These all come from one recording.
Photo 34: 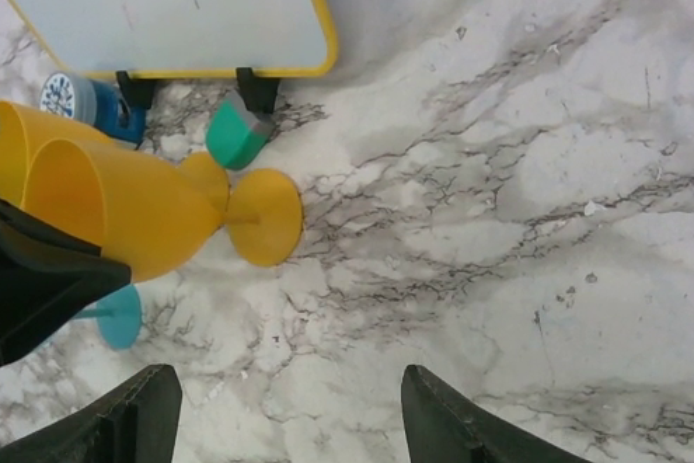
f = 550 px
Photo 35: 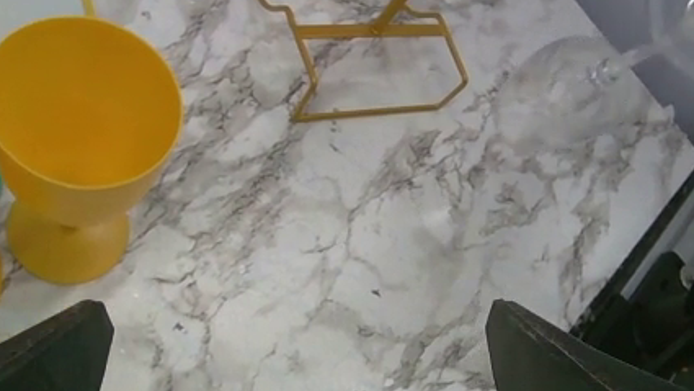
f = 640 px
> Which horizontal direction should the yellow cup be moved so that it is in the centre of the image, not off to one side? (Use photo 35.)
right
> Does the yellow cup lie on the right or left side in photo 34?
left
